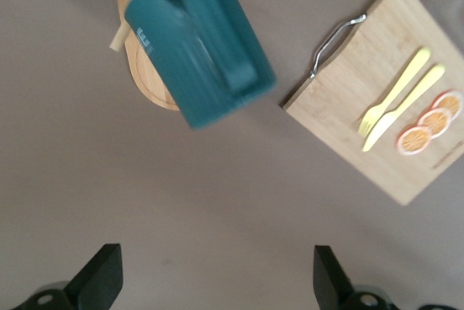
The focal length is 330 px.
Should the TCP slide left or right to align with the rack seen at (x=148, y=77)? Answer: Left
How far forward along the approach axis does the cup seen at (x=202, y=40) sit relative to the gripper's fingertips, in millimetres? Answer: About 45 mm
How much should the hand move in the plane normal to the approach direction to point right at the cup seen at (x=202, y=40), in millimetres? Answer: Left: 12 mm and up: 120 mm
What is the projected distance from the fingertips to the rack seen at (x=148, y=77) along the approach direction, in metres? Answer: About 0.30 m
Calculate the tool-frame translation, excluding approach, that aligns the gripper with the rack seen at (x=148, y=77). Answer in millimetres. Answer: Left: 115 mm and up: 124 mm
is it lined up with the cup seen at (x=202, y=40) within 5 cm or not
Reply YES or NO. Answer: NO
